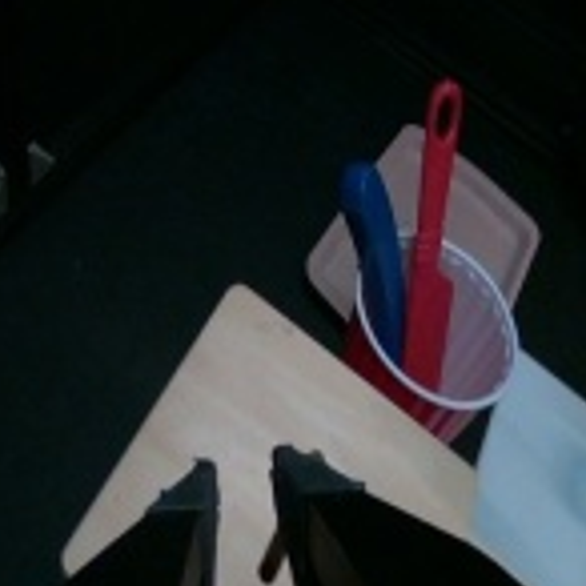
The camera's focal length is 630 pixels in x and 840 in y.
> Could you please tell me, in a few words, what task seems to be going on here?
Possibly handling kitchen tools near a board
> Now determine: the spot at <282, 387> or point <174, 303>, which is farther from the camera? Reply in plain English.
Point <174, 303> is further.
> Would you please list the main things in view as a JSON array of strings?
["light wooden board", "red cup with a white rim", "red utensil", "blue-handled object", "pinkish tray", "pale blue object", "dark gripper fingers"]
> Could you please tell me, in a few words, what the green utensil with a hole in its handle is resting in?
It's red, not green; it's in a cup.
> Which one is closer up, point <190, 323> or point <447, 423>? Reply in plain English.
Should be point <447, 423>.
